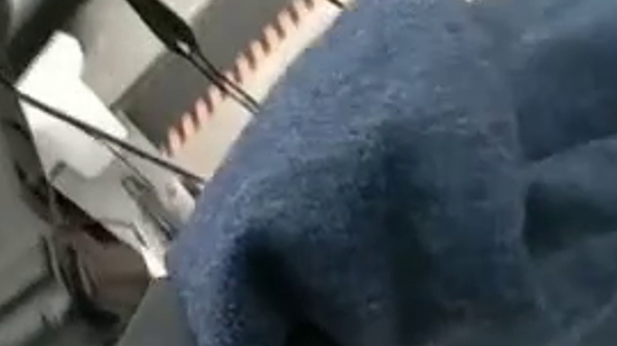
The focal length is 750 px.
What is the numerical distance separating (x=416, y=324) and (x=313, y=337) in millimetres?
21

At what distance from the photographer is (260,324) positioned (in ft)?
0.27

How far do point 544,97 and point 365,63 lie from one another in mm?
39

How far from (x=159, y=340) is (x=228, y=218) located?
0.02 meters

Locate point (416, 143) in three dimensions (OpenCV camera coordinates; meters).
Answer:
(0.012, -0.003, 0.092)

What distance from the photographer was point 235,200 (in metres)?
0.09

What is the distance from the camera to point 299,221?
8.4cm

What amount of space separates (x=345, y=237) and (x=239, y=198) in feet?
0.04

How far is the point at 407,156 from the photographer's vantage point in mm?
92

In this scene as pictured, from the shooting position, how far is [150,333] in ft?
0.27

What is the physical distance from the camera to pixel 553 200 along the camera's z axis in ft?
0.41

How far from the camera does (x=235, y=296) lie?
8.1cm

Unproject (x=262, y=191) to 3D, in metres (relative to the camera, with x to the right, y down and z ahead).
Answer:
(-0.005, 0.002, 0.086)

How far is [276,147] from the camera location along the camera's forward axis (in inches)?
3.57

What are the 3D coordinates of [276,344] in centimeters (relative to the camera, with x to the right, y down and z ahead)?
(-0.4, 1.9, 8.2)

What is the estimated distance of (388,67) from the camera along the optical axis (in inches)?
3.79
